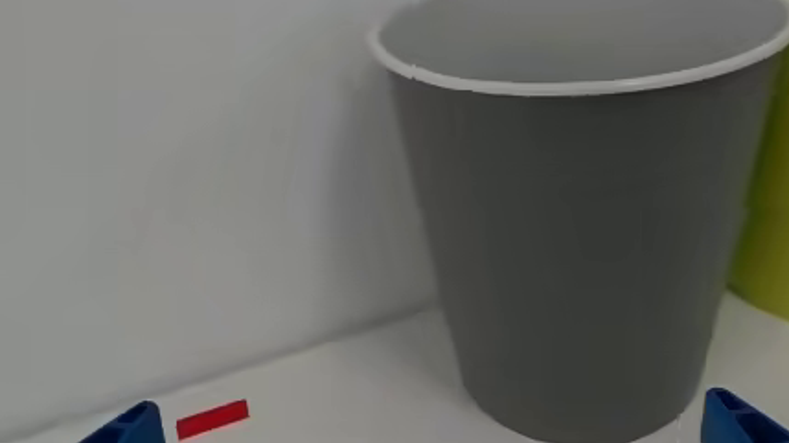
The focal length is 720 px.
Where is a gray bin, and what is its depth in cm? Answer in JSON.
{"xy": [585, 208], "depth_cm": 31.5}
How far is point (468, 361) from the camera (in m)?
0.429
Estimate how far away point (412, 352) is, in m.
0.498
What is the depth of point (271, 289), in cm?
48.4
